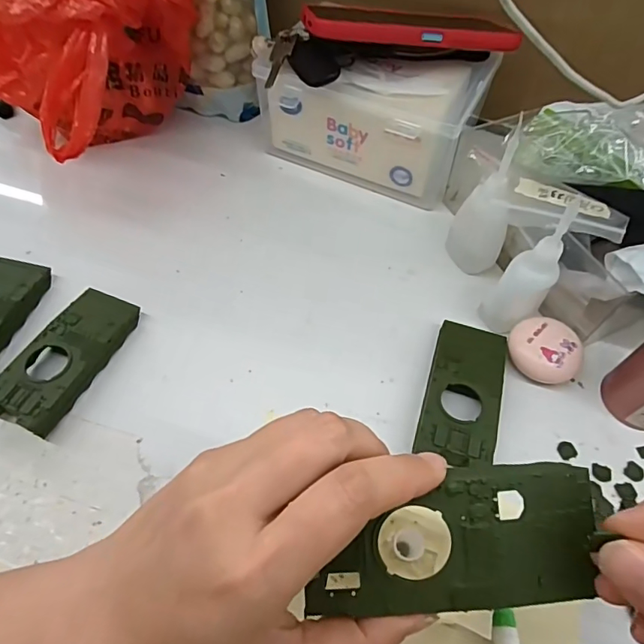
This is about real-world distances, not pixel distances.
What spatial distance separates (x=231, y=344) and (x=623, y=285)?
0.842 feet

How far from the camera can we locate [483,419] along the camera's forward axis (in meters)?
0.29

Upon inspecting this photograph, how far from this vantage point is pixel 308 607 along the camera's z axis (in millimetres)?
170

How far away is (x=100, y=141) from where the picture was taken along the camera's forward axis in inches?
17.83

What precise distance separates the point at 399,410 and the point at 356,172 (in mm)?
226

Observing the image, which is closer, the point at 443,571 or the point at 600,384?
the point at 443,571

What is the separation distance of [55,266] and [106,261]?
0.04 meters

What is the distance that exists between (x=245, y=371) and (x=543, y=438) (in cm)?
20.2

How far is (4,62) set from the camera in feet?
1.28

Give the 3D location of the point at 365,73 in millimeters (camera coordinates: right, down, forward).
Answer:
(36, -202, 386)

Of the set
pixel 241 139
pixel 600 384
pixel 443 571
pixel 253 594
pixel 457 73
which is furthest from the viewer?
pixel 241 139

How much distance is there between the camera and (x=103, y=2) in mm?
315

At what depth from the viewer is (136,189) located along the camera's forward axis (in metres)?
0.43

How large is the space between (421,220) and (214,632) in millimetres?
354

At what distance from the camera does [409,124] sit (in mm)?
357

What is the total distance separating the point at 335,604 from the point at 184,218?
331mm

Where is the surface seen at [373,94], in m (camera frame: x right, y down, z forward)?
(0.041, -0.183, 0.381)

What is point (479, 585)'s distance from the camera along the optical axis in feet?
0.55

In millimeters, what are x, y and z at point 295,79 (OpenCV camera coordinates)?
(-21, -192, 377)

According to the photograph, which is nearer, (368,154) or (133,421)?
(133,421)

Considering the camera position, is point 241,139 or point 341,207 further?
point 241,139

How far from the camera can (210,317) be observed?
0.35 metres

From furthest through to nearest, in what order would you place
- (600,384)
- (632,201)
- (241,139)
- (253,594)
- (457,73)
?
(241,139) > (457,73) > (600,384) > (632,201) > (253,594)
